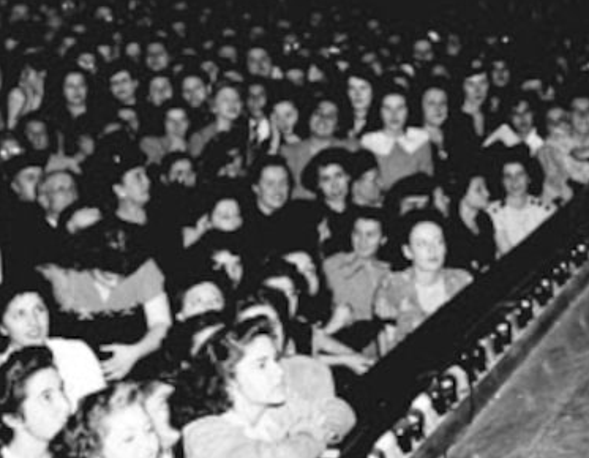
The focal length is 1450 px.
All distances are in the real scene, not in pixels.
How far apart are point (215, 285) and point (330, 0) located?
11.6 m

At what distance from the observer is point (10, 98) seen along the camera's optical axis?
9.17 metres

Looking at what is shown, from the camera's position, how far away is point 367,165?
7270 millimetres

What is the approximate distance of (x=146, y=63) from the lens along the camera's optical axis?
10229 millimetres

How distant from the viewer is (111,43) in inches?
428

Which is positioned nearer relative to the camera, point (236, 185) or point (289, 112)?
point (236, 185)

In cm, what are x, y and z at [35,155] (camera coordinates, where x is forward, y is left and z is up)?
(694, 122, 35)

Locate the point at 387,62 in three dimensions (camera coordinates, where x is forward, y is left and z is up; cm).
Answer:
(1089, -70, 126)

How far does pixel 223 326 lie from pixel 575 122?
470cm

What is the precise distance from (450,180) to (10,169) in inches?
94.8

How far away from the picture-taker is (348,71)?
31.0 feet

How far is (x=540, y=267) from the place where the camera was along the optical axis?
4812 mm

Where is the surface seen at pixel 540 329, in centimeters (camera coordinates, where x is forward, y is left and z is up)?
(484, -82, -33)

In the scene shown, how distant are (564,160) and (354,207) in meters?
2.02

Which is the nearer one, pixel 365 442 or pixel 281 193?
pixel 365 442

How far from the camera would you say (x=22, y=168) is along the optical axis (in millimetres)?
6842

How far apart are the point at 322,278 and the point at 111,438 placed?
9.36 ft

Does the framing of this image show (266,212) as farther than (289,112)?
No

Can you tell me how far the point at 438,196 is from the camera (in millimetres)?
7036

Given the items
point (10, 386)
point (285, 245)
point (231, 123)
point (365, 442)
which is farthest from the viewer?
point (231, 123)

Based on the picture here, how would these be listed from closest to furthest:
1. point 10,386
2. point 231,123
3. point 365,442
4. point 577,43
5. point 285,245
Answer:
1. point 365,442
2. point 10,386
3. point 285,245
4. point 231,123
5. point 577,43

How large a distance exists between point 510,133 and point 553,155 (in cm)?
30

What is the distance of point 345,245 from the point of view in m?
6.53
